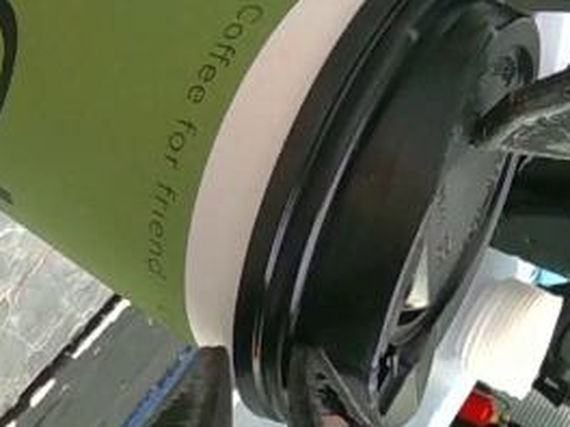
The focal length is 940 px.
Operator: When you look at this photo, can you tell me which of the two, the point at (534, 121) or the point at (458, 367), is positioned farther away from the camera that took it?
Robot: point at (458, 367)
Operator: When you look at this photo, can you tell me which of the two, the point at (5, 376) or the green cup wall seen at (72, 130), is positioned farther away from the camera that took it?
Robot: point at (5, 376)
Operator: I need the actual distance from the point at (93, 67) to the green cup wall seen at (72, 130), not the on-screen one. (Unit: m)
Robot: 0.011
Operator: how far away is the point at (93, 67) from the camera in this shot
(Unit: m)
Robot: 0.155
